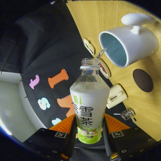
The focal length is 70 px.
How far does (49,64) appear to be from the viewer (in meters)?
0.944

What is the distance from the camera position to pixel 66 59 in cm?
85.7

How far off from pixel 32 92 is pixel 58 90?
62.1 centimetres

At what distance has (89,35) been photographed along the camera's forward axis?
1.350 ft

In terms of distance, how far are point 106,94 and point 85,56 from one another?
2.549 feet

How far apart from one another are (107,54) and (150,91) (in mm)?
194

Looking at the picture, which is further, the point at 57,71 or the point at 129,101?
the point at 57,71

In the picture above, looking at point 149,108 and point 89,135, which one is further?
point 149,108

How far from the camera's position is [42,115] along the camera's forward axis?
97.2 cm

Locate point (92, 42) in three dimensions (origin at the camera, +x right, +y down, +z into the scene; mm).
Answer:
(75, -308, 449)

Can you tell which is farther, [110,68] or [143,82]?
[110,68]

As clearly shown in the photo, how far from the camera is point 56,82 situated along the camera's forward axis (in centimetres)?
87.3

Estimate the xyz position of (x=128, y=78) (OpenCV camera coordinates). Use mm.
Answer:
(209, -13, 269)

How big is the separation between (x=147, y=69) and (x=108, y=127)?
0.183 m

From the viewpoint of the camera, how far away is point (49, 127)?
0.944 metres

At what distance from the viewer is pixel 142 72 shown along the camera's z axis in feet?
0.508

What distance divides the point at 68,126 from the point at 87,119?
1.31 inches

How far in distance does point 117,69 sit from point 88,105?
1.051 feet

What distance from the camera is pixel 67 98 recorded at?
80.2 cm

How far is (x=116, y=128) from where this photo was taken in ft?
0.237

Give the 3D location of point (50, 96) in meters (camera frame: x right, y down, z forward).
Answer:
(-0.399, 0.231, 0.893)

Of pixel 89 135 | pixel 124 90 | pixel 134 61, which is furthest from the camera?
pixel 124 90

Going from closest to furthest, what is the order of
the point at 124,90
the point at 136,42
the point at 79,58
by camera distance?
the point at 136,42, the point at 124,90, the point at 79,58
